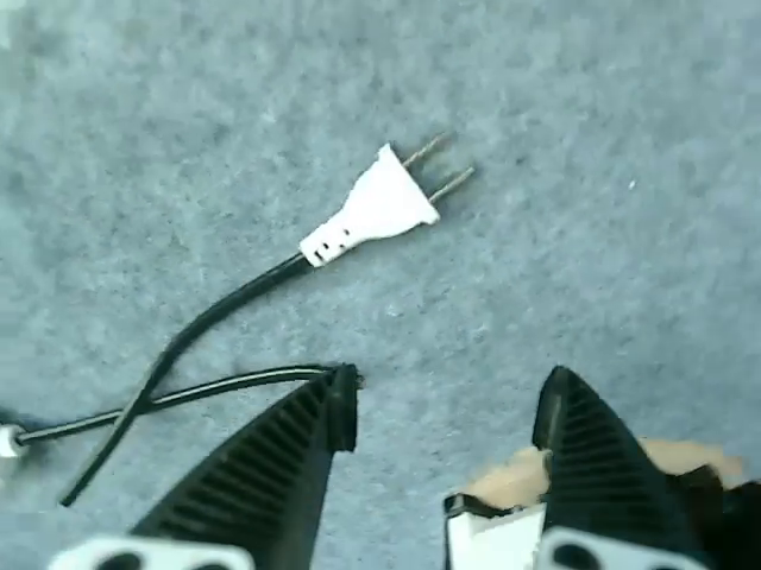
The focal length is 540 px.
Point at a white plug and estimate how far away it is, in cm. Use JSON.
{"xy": [387, 204], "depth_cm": 15.1}
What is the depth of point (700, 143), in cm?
15.4
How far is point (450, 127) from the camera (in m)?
0.148
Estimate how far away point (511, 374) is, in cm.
19.6
